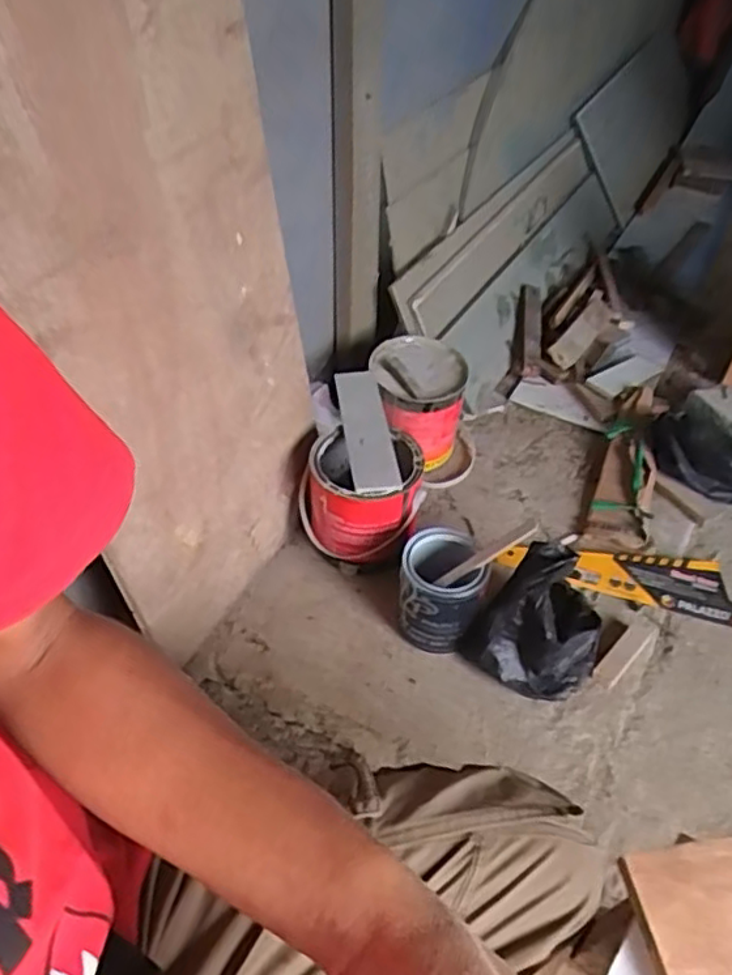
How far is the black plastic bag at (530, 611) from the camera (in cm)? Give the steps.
Endpoints: (576, 553), (484, 673)
True span ≈ 18.6 cm
Span in the image = √((576 − 484)² + (673 − 553)²) = 151 px
Focal length ≈ 730 px
Depth = focal length × true span / span in the image = 730 × 18.6 / 151 = 89.9 cm
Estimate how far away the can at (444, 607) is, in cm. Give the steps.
Endpoints: (444, 527), (444, 654)
True span ≈ 16.2 cm
Span in the image = 654 − 527 = 127 px
Depth = focal length × true span / span in the image = 730 × 16.2 / 127 = 93.1 cm
